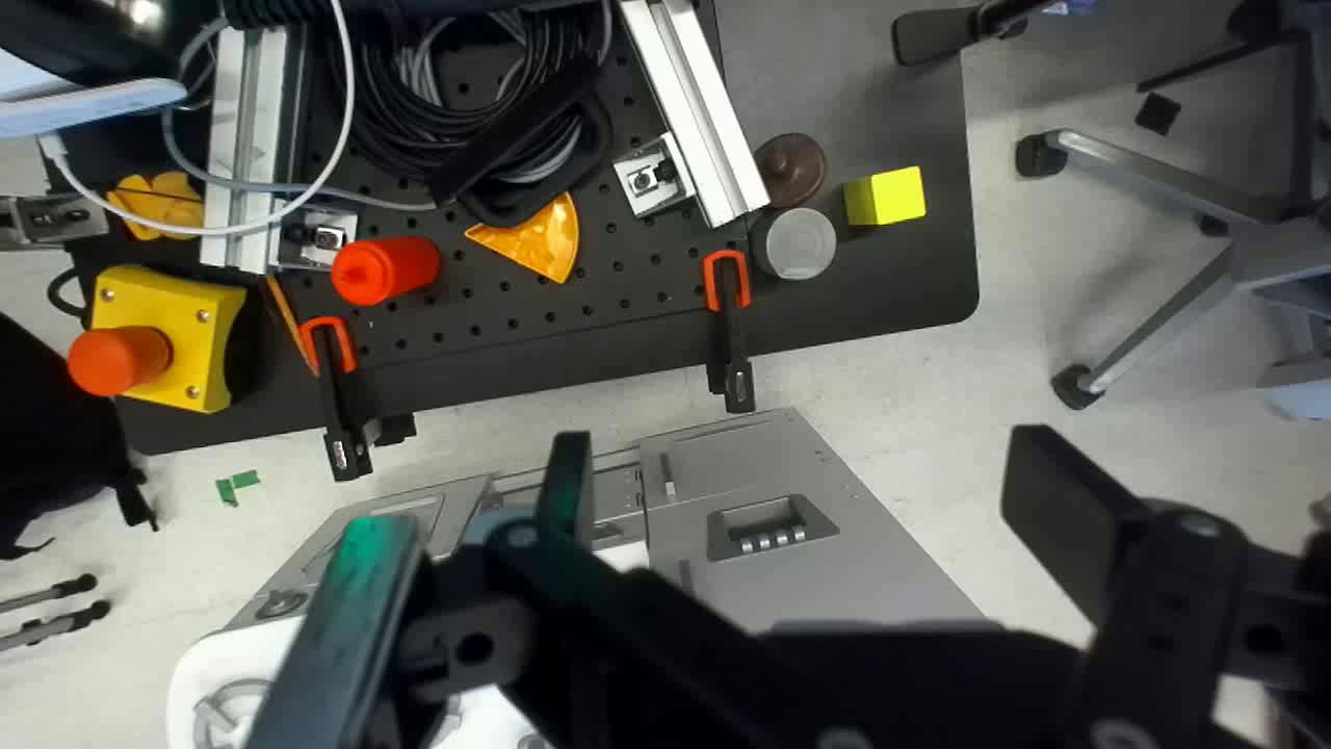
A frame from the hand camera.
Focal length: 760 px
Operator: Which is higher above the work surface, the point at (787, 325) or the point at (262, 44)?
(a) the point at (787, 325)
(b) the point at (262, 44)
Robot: b
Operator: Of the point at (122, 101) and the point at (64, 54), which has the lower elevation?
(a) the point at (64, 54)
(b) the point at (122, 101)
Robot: b
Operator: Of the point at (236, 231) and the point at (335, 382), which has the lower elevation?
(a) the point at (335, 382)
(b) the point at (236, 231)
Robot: a
